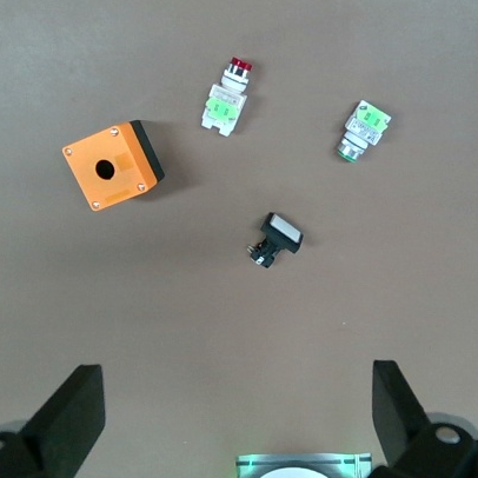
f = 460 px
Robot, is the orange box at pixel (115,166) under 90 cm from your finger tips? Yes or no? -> yes
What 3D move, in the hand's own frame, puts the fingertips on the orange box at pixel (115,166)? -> left: 15.4 cm, up: 7.0 cm and forward: 32.8 cm
